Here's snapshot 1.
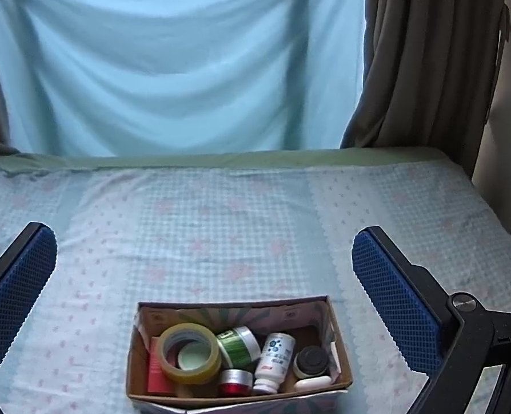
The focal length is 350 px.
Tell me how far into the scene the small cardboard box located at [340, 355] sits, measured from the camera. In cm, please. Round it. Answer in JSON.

{"answer_cm": 50}

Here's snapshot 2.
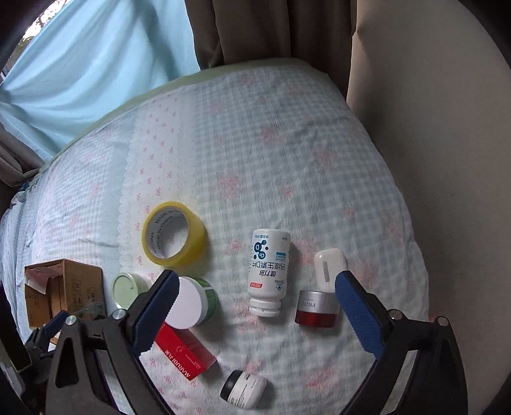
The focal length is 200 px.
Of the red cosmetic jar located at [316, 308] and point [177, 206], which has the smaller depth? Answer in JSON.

{"answer": "red cosmetic jar located at [316, 308]"}

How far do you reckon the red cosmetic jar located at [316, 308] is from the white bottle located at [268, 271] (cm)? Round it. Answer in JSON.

{"answer_cm": 7}

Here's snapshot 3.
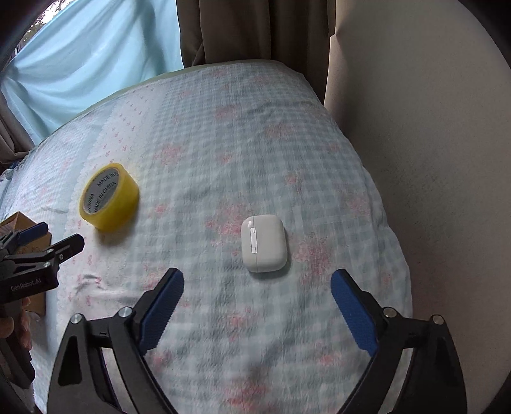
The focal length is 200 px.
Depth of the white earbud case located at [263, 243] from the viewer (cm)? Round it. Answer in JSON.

{"answer_cm": 18}

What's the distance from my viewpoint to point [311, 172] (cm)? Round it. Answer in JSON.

{"answer_cm": 24}

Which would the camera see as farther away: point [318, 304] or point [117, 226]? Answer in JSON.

{"answer": "point [117, 226]"}

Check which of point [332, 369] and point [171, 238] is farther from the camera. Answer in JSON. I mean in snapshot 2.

{"answer": "point [171, 238]"}

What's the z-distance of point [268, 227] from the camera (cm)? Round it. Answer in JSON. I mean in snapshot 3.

{"answer_cm": 19}

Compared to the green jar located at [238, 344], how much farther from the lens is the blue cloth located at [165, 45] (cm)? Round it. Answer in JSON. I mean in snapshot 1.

{"answer_cm": 45}

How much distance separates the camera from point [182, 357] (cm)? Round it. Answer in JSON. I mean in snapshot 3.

{"answer_cm": 15}

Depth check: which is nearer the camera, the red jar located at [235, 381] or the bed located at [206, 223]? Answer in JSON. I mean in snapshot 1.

{"answer": "red jar"}

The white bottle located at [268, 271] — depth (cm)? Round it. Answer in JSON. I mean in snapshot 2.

{"answer_cm": 22}

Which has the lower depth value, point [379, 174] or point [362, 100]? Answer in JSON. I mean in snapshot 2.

{"answer": "point [379, 174]"}

